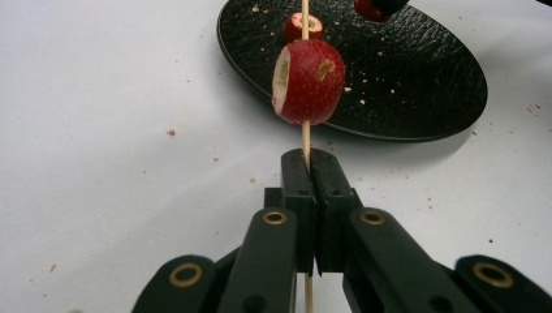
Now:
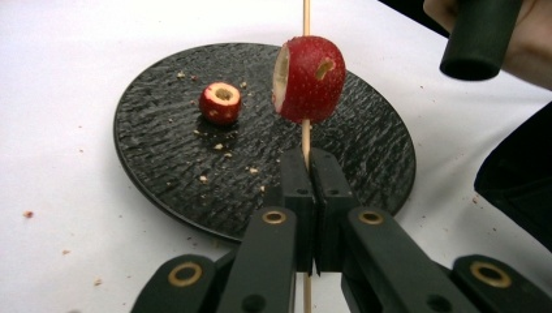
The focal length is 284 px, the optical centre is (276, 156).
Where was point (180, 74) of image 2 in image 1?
[254, 9]
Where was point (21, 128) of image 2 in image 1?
[127, 64]
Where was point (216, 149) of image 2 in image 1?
hidden
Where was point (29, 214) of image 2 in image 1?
[172, 132]
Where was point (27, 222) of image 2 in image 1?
[173, 138]
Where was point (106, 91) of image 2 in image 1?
[184, 30]
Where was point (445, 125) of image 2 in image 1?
[489, 50]
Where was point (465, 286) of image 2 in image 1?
on the gripper
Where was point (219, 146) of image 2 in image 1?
hidden
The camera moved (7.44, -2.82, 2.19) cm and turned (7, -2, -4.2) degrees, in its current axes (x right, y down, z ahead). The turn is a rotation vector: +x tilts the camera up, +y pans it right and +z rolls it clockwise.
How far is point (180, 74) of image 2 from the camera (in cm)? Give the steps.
Same point in image 1: (254, 9)
Lens distortion: small
Corrected for the turn = (254, 9) rotated by (-7, 2, 4.2) degrees = (274, 50)
Disparity in x = 274 − 180 = 94 px
Pixels from centre = 274 − 276 = -2 px
Depth = (focal length × move right − pixels from centre × move ahead) / disparity = (284 × 7.44 − (-2) × 2.19) / 94 = (2112.96 − (-4.38)) / 94 = 2117.34 / 94 = 22.5 cm
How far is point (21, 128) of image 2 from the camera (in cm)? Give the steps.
Same point in image 1: (127, 64)
Lens distortion: small
Corrected for the turn = (127, 64) rotated by (-7, 2, 4.2) degrees = (150, 93)
Disparity in x = 150 − 21 = 129 px
Pixels from centre = 150 − 276 = -126 px
Depth = (focal length × move right − pixels from centre × move ahead) / disparity = (284 × 7.44 − (-126) × 2.19) / 129 = (2112.96 − (-275.94)) / 129 = 2388.9 / 129 = 18.5 cm
